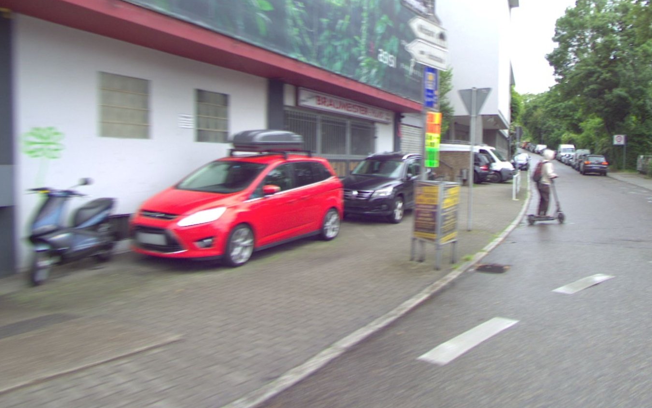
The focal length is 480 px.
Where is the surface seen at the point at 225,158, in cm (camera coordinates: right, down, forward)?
(-182, -81, 891)

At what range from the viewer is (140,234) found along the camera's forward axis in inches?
277

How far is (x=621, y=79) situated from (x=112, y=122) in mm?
44792

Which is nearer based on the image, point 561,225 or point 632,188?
point 561,225

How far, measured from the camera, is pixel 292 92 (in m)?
12.1

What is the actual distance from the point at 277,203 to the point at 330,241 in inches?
78.6

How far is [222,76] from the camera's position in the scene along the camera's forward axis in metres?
9.94

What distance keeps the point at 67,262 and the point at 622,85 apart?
45.5 metres

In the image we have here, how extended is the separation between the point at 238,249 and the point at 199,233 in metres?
0.69

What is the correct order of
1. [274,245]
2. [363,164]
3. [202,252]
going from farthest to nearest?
[363,164]
[274,245]
[202,252]

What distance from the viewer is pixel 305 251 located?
8.54m

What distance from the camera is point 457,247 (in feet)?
25.8

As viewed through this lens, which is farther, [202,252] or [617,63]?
[617,63]

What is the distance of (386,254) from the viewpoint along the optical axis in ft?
27.1

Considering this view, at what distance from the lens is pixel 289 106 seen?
12229mm

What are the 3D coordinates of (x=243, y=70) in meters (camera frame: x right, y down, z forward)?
(-1.75, -2.74, 10.24)

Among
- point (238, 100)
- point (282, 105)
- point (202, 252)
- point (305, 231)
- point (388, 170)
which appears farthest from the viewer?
point (388, 170)

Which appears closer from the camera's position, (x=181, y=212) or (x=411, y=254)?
(x=181, y=212)

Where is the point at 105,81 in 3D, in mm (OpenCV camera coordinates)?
(-3513, -1879, 7849)

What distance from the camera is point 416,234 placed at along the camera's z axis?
7844 millimetres

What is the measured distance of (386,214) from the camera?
1182 cm

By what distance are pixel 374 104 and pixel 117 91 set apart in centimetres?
991

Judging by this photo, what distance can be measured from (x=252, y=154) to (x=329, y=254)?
7.91 ft
